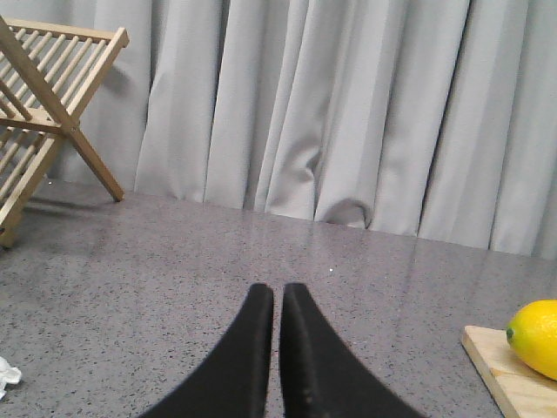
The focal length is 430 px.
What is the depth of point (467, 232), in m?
0.731
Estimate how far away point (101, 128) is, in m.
0.747
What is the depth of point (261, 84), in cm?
72.3
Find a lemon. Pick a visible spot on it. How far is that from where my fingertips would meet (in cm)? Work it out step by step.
Where the fingertips would meet: pixel (277, 313), depth ≈ 11.6 cm
Lemon: pixel (533, 328), depth ≈ 34.2 cm
Ahead = object depth − fingertip depth = 34.2 − 11.6 = 22.6 cm
Right of the fingertips ≈ 20.1 cm
Down from the fingertips ≈ 7.5 cm
Total distance = √(ahead² + right² + down²) = √(22.6² + 20.1² + 7.5²) = 31.2 cm
